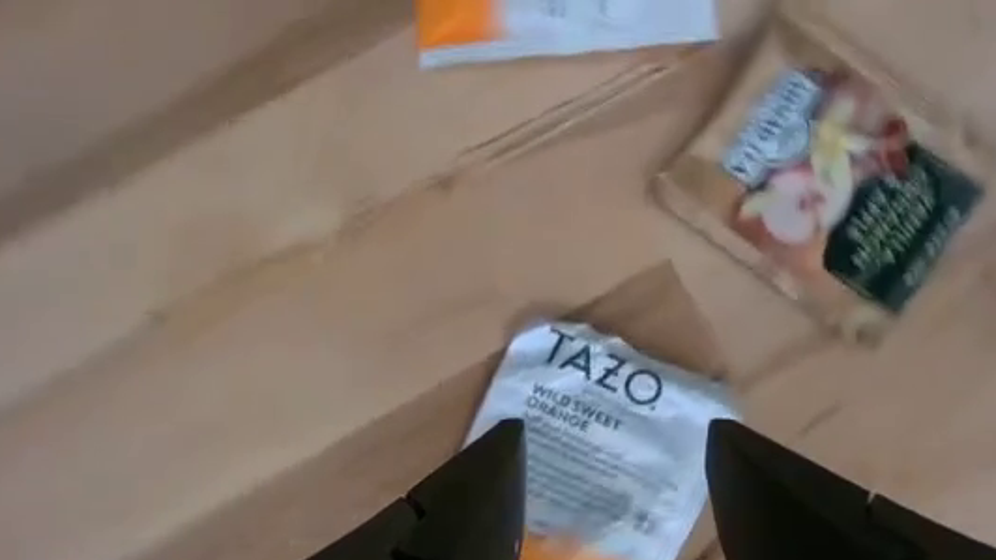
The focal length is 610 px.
To make the white-orange sachet at (596,450)'s bounding box enclose the tan sachet at (830,178) as well, do you extend it on the right or left side? Answer: right
Were the tan sachet at (830,178) and the white-orange sachet at (596,450) swapped, would the camera then see the tan sachet at (830,178) to the left or right of the white-orange sachet at (596,450)? Answer: left
